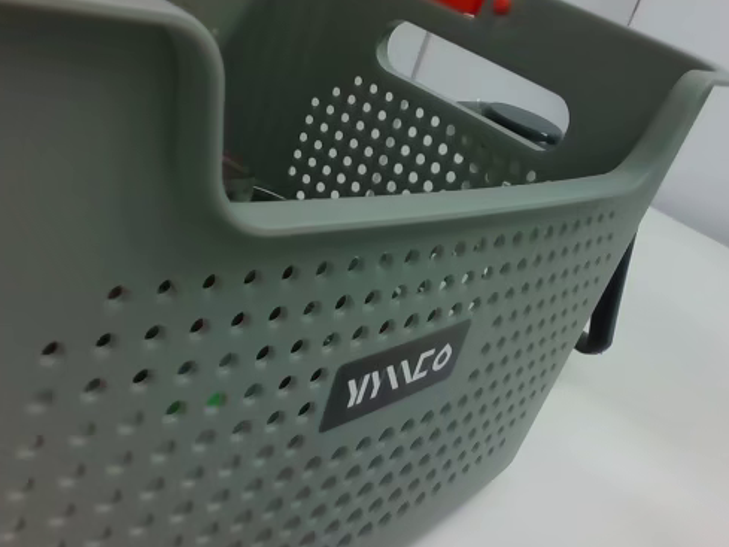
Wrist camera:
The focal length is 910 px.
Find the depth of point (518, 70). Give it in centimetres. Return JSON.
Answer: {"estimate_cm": 41.1}
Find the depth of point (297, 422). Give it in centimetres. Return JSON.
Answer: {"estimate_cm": 22.3}
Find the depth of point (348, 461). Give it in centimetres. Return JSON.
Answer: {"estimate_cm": 25.3}
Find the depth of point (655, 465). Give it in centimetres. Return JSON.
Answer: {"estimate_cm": 46.0}
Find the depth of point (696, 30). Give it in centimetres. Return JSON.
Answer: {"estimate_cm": 88.8}
